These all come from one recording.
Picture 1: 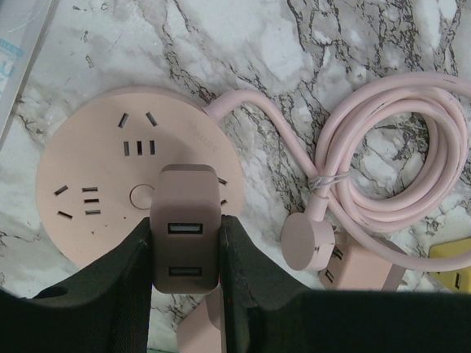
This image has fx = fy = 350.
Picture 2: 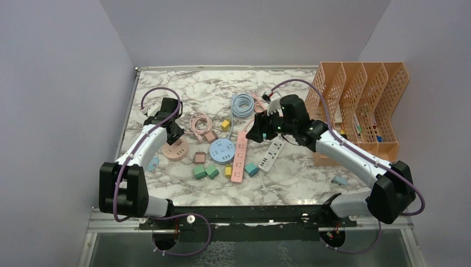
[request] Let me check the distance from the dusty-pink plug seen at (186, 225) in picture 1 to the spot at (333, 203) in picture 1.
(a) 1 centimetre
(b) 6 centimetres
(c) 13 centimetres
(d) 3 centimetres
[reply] c
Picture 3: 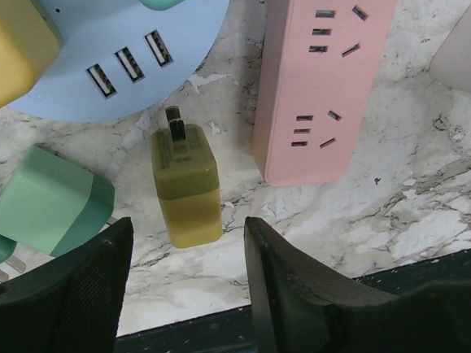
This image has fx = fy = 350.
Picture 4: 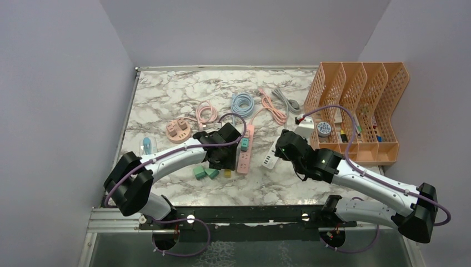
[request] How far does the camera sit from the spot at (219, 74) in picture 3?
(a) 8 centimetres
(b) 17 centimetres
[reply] b
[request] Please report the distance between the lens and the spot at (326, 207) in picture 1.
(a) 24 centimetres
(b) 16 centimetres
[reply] a
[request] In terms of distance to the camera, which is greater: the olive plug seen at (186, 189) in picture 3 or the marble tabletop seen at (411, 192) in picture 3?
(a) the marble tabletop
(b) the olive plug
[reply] a
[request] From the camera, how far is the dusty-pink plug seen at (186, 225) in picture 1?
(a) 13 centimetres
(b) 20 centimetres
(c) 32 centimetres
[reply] a
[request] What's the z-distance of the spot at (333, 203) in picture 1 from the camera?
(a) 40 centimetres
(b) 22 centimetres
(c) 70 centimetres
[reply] b
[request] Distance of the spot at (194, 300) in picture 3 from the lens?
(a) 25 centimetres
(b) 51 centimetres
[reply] a
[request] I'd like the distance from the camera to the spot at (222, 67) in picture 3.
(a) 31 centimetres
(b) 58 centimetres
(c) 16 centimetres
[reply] c
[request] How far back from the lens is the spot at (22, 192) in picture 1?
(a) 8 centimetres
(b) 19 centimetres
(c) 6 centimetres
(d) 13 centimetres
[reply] b
